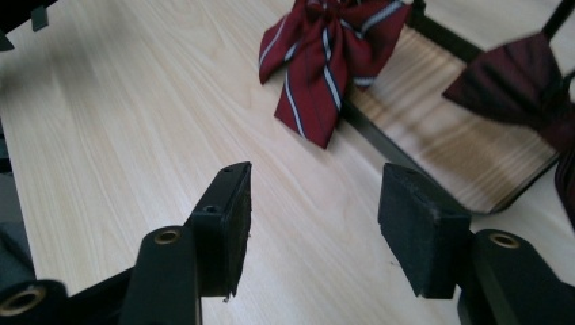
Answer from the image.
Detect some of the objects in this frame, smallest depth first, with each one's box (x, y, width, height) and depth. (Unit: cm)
dark red bow tie: [443, 34, 132, 195], 15.3 cm
wooden tray: [343, 27, 214, 187], 19.8 cm
red striped bow tie: [259, 0, 152, 148], 22.2 cm

